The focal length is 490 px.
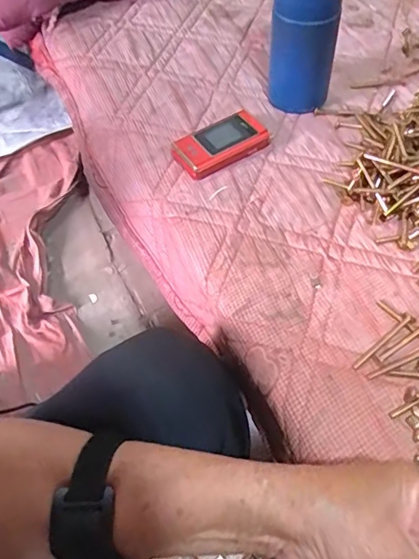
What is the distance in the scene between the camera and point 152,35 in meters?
0.666

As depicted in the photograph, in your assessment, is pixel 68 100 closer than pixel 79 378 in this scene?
No

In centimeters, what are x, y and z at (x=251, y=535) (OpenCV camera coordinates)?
(2.4, 14.5, 29.0)

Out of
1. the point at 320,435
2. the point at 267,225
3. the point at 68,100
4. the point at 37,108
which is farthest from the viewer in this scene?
the point at 37,108

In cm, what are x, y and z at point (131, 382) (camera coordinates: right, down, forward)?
(-6.3, 8.3, 40.5)

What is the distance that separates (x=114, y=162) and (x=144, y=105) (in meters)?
0.086

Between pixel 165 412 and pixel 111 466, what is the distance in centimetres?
11.1

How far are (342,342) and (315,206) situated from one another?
5.85 inches

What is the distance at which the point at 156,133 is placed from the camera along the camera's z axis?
56.3 cm

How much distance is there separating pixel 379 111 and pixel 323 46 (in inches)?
4.43

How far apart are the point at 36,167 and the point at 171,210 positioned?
81.1cm

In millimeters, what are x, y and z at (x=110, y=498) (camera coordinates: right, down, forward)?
(-57, 126, 296)

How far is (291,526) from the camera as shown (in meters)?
0.277

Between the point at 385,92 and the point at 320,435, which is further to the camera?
the point at 385,92

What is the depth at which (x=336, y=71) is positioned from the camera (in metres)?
0.610

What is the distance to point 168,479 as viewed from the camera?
29.8 centimetres

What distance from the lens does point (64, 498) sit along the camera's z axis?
297mm

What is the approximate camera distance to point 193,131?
1.826ft

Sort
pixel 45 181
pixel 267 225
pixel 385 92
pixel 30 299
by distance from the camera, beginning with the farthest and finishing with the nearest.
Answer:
pixel 45 181 > pixel 30 299 > pixel 385 92 > pixel 267 225

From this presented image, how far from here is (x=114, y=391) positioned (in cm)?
40.3

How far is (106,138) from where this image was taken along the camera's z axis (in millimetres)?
580

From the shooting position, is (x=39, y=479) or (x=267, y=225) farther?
(x=267, y=225)

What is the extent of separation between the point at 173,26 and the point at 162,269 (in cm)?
38.9
